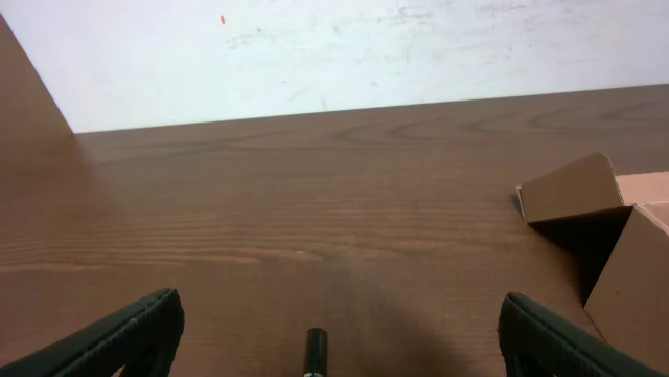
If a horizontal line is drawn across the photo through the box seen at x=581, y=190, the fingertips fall below it.
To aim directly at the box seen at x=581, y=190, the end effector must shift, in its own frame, down.
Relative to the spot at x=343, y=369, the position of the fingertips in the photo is higher.
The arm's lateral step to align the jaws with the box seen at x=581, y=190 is 18 centimetres to the right.
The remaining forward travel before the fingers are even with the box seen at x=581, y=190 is 15 centimetres.
